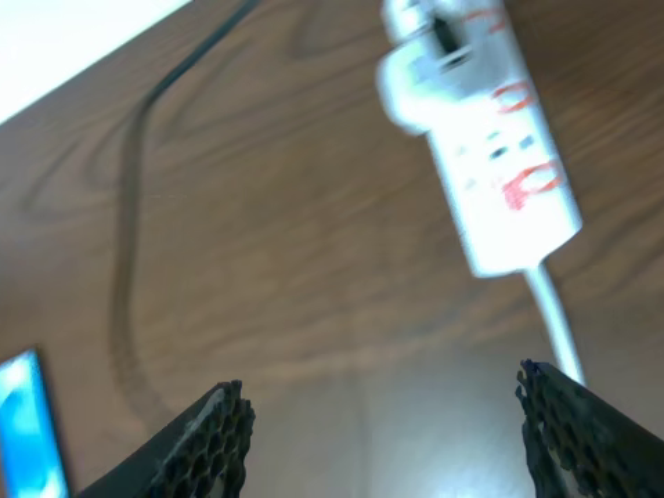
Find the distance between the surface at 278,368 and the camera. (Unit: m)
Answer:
About 0.354m
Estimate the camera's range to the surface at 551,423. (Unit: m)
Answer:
About 0.074m
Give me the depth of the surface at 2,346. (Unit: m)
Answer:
About 0.484m
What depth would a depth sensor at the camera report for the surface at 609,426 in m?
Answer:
About 0.064m
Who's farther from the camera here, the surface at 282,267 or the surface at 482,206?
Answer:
The surface at 282,267
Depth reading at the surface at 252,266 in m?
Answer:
About 0.367m
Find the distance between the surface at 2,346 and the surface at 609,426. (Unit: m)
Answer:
About 0.570m
